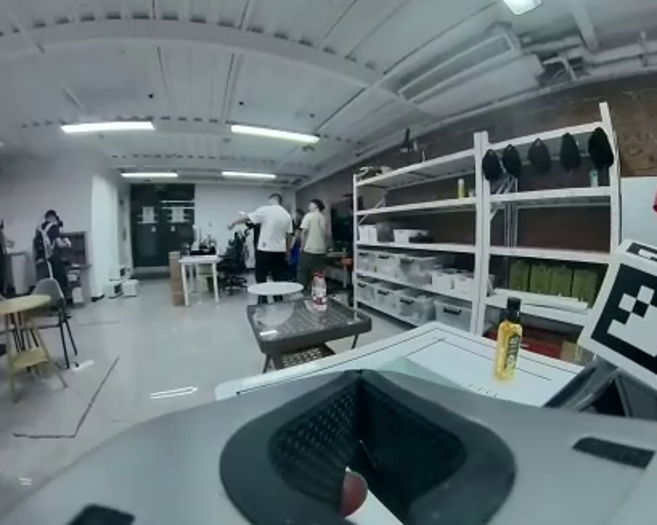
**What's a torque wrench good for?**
It tightens a bolt or nut to a specific torque.

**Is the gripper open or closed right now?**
I can't tell for sure, since the jaws aren't clearly visible in this view.

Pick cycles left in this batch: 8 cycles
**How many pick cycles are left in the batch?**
There are 8 cycles left.

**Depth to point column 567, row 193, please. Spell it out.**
four feet

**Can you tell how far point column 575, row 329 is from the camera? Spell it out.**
five feet

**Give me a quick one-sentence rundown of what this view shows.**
A wide-angle view from a gripper of a lab-like room with white metal shelving, a few tables, some people in the background and a yellow bottle on a white surface nearby.

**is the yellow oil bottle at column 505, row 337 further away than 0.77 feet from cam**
yes

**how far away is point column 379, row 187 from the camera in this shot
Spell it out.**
twelve feet

